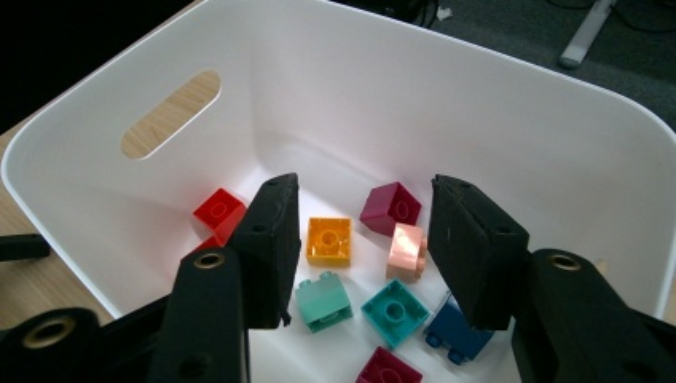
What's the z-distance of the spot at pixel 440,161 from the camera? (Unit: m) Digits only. 0.239
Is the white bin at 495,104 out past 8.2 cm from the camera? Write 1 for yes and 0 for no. 1
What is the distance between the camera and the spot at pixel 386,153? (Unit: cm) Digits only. 27.1
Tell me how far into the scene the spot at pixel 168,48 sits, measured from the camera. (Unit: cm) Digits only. 21.1
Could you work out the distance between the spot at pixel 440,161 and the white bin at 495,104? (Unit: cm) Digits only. 6.4
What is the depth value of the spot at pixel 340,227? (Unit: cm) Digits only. 26.1
